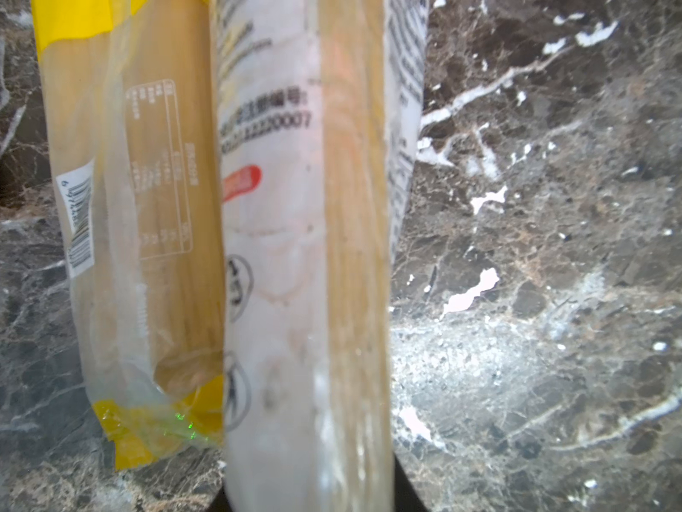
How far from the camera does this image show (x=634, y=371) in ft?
0.523

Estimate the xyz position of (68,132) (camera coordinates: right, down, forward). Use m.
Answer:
(-0.105, -0.044, 0.099)

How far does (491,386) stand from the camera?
0.152 metres

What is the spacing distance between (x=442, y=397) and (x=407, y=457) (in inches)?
1.28

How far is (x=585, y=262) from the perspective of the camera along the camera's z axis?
156mm

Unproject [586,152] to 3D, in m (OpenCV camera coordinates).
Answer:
(0.121, -0.049, 0.155)

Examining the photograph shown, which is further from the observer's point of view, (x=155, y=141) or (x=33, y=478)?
(x=33, y=478)

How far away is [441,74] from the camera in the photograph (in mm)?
147

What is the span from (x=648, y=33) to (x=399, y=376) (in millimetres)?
203

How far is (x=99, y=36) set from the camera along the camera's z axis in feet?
0.328

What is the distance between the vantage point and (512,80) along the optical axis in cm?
15.1

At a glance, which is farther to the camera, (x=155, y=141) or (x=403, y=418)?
(x=403, y=418)

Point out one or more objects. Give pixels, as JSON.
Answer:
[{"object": "red-ended pasta pack", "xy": [301, 266]}]

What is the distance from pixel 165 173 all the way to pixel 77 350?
10.7 cm

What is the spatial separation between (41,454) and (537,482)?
0.245 meters

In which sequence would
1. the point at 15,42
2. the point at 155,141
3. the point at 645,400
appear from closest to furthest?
the point at 155,141
the point at 15,42
the point at 645,400

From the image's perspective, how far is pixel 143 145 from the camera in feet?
0.296

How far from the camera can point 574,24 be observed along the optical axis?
15.3cm
